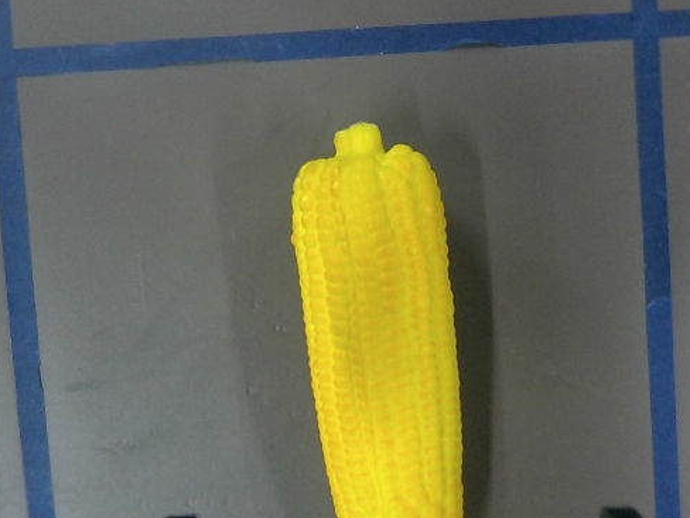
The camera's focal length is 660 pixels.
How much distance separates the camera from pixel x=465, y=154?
243 millimeters from the camera.
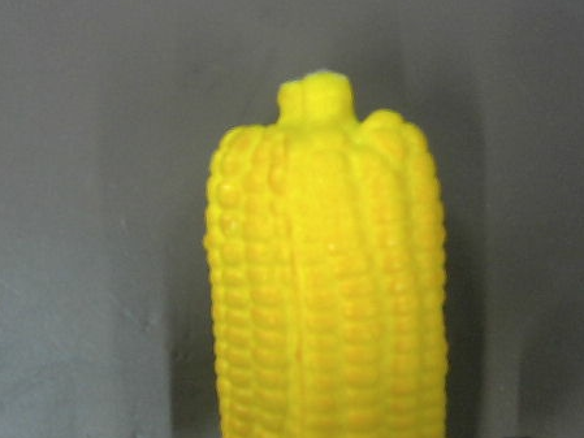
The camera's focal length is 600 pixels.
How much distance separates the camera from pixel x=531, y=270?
162 millimeters from the camera.
